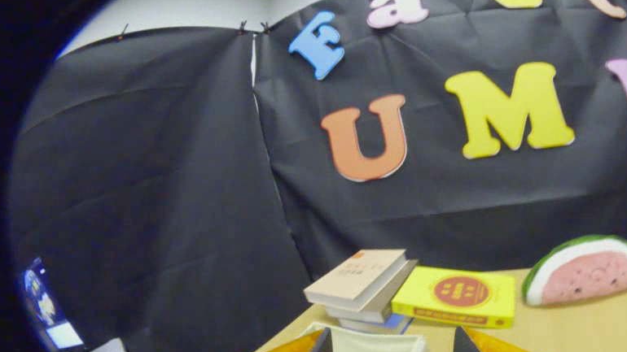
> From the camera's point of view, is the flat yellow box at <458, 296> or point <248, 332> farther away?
Point <248, 332>
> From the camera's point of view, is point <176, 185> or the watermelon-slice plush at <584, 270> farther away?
Point <176, 185>
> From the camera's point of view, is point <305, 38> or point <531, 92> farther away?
Point <305, 38>
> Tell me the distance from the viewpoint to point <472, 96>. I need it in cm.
Approximately 67.2 cm
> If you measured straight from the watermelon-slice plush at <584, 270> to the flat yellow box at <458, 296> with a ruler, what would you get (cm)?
Approximately 28.8 cm
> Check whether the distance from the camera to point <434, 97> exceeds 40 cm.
Yes
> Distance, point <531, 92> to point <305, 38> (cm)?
Approximately 92.8 cm
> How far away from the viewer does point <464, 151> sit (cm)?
Approximately 70.4 cm
